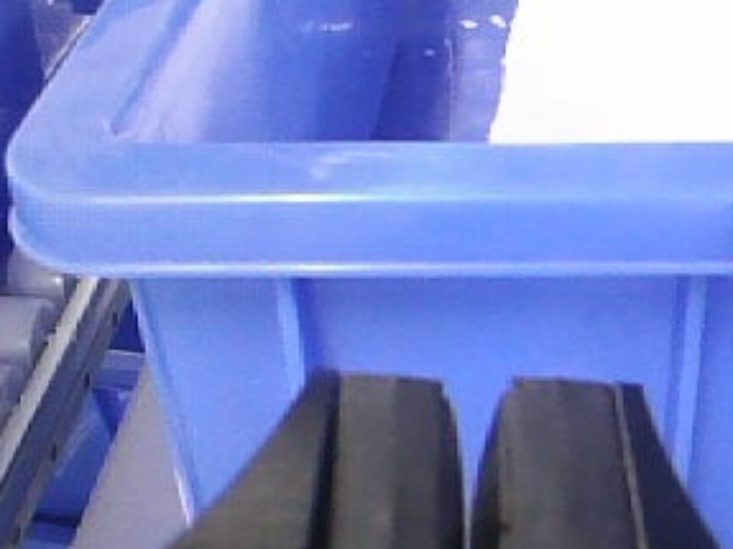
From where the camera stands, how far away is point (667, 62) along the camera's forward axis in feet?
1.357

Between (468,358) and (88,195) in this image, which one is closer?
(88,195)

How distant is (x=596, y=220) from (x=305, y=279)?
0.051 m

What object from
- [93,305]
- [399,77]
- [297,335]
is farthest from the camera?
[399,77]

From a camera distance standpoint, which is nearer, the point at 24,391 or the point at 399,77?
the point at 24,391

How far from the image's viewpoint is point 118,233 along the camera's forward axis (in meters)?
0.188

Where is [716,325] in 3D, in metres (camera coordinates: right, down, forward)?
(0.057, 0.008, 0.205)

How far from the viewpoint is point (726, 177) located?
0.180 m

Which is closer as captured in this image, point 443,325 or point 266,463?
point 266,463

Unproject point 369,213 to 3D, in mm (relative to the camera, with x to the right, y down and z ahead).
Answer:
(0, -9, 183)

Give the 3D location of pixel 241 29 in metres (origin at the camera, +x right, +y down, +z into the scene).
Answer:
(-0.028, -0.056, 0.285)

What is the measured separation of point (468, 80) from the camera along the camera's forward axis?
1.902ft

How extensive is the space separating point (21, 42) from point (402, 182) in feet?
1.241

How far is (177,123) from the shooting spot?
23.6cm

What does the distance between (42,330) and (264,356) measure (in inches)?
10.22

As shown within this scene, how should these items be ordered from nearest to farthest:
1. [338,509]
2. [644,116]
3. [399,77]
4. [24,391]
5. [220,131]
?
[338,509] < [220,131] < [644,116] < [24,391] < [399,77]

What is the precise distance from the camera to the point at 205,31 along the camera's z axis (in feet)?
0.838

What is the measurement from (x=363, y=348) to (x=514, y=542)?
0.125 m

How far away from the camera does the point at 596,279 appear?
0.658 ft

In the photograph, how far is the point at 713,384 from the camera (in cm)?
21.4

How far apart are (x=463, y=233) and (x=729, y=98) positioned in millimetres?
236

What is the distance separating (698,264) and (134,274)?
0.274 feet

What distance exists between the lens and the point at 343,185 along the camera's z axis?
0.185 m
